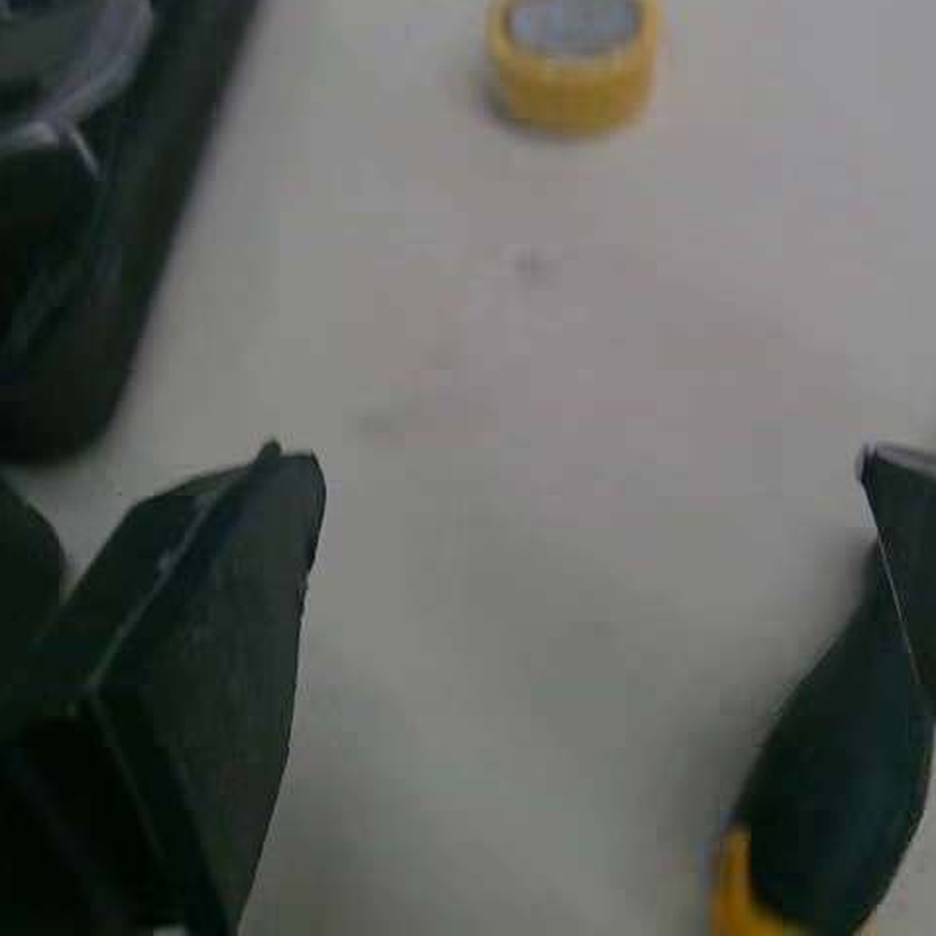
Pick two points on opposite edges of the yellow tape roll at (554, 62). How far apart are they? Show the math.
Real size ~ 4.7 cm
Edge pixels: (494, 62), (653, 62)
Size in pixels = 653 - 494 = 159 px
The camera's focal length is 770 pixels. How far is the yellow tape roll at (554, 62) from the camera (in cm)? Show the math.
Distance = focal length * real size / size in pixels = 770 * 4.7 / 159 = 22.8 cm
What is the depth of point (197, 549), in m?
0.07
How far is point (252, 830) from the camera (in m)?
0.07
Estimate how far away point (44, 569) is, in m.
0.16
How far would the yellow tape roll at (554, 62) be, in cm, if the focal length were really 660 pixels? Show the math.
Distance = focal length * real size / size in pixels = 660 * 4.7 / 159 = 19.5 cm
